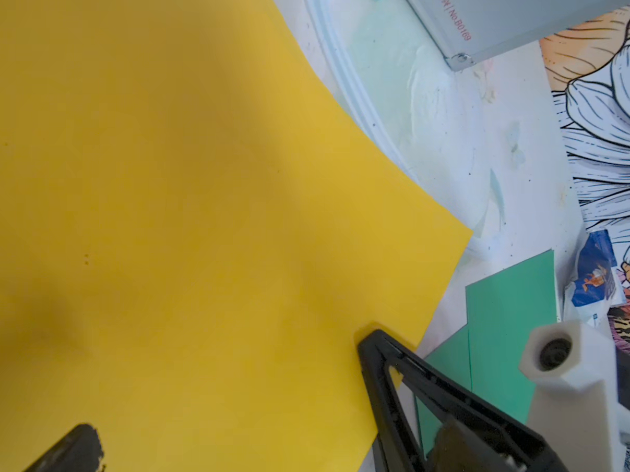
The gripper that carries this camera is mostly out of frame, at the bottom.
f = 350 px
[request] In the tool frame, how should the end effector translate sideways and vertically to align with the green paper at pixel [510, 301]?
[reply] Right 22.8cm, down 10.7cm
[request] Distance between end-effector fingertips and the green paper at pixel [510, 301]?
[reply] Approximately 33.1cm
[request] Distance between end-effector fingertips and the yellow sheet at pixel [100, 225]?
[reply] Approximately 8.8cm
